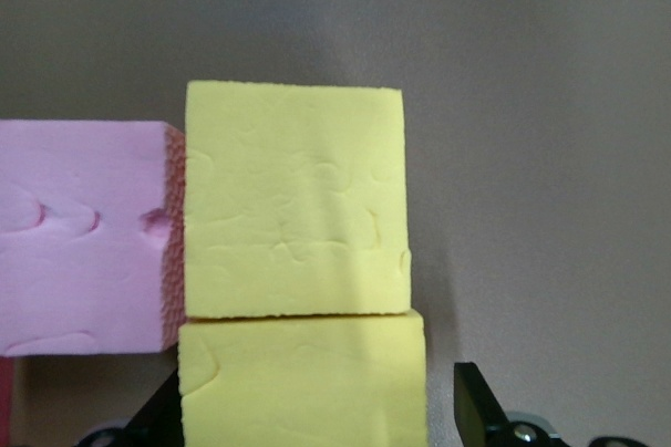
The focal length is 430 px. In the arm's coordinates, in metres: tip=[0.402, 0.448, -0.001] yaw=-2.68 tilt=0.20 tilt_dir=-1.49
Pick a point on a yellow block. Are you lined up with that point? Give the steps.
Yellow block: pixel (293, 397)
Going straight down, the gripper lands at: (328, 370)
Gap right in the picture ~ -0.010 m
Gap up in the picture ~ 0.008 m, ignoring height (the point only appears below the landing spot because of the viewpoint)
Picture right, in the arm's axes = (cos(yaw), sin(yaw)) = (cos(-2.68), sin(-2.68)) = (-0.895, -0.445)
Picture up, in the arm's axes = (-sin(yaw), cos(yaw)) = (0.445, -0.895)
Move = gap right * picture right + gap up * picture up = -0.010 * (-0.895, -0.445) + 0.008 * (0.445, -0.895) = (0.013, -0.003) m
New position = tip + move = (0.402, 0.448) + (0.013, -0.003) = (0.415, 0.445) m
Length of the move = sqrt(0.013**2 + (-0.003)**2) = 0.013 m
Lined up (within 0.02 m)? 0.013 < 0.02, so yes
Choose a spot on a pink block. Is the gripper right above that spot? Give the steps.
Pink block: pixel (92, 190)
Going straight down, the gripper lands at: (328, 370)
Gap right in the picture ~ -0.061 m
Gap up in the picture ~ 0.062 m
Picture right, in the arm's axes = (cos(yaw), sin(yaw)) = (cos(-2.68), sin(-2.68)) = (-0.895, -0.445)
Picture up, in the arm's axes = (-sin(yaw), cos(yaw)) = (0.445, -0.895)
Move = gap right * picture right + gap up * picture up = -0.061 * (-0.895, -0.445) + 0.062 * (0.445, -0.895) = (0.082, -0.028) m
New position = tip + move = (0.402, 0.448) + (0.082, -0.028) = (0.484, 0.420) m
Length of the move = sqrt(0.082**2 + (-0.028)**2) = 0.087 m
Lined up (within 0.02 m)? 0.087 >= 0.02, so no
